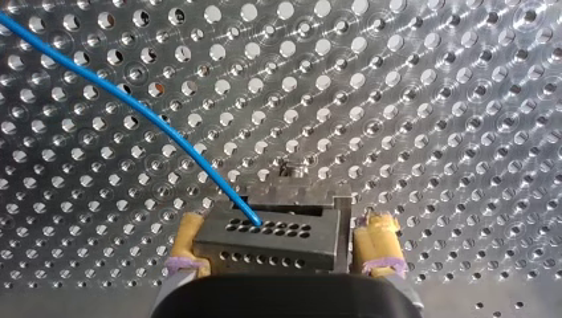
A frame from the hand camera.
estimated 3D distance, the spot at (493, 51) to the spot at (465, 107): 3cm
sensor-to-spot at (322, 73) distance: 23cm
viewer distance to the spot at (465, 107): 24cm
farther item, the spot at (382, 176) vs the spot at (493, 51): the spot at (382, 176)
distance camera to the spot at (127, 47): 23cm
